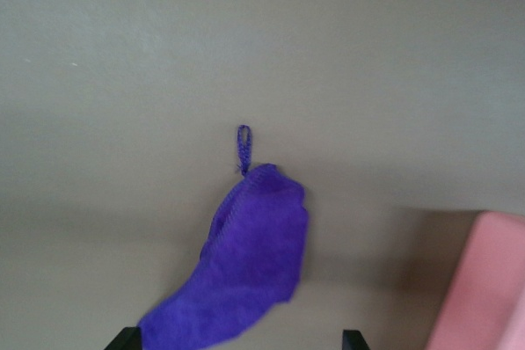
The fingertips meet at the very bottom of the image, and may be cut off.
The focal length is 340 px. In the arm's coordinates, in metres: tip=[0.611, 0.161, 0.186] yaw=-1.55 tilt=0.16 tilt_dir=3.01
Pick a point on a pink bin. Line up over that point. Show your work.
Pink bin: pixel (487, 345)
Where the gripper would land: (257, 237)
Gap right in the picture ≈ 0.195 m
Gap up in the picture ≈ -0.086 m
Picture right, in the arm's axes = (cos(yaw), sin(yaw)) = (cos(-1.55), sin(-1.55)) = (0.021, -1.000)
Picture up, in the arm's axes = (-sin(yaw), cos(yaw)) = (1.000, 0.021)
Move = gap right * picture right + gap up * picture up = 0.195 * (0.021, -1.000) + (-0.086) * (1.000, 0.021) = (-0.082, -0.197) m
Goal = tip + move = (0.611, 0.161) + (-0.082, -0.197) = (0.529, -0.036) m
Length of the move = sqrt((-0.082)^2 + (-0.197)^2) = 0.213 m
Already lined up (within 0.02 m)? 0.213 >= 0.02, so no
